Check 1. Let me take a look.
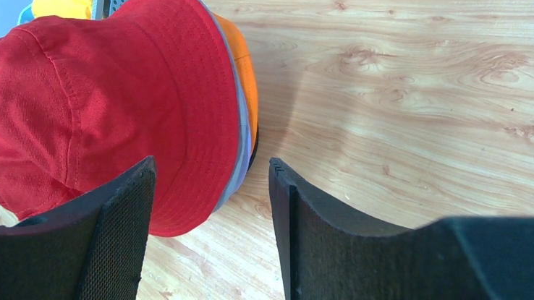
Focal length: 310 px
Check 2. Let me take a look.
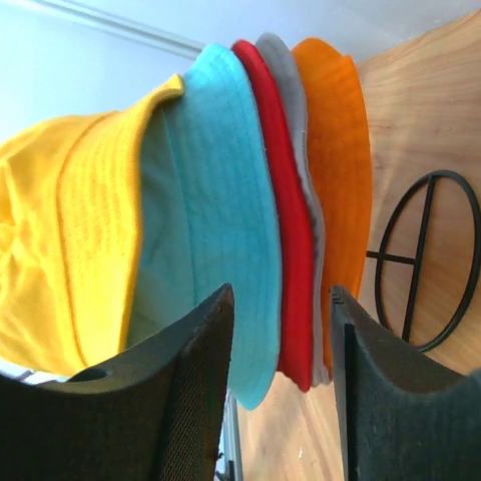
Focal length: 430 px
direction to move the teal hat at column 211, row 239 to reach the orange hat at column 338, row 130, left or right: right
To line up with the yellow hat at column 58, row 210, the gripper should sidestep left.
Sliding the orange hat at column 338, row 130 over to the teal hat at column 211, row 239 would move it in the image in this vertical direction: down.
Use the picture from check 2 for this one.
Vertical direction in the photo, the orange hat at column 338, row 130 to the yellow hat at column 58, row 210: down.
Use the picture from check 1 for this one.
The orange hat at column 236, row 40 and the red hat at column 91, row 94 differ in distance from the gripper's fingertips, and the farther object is the orange hat.
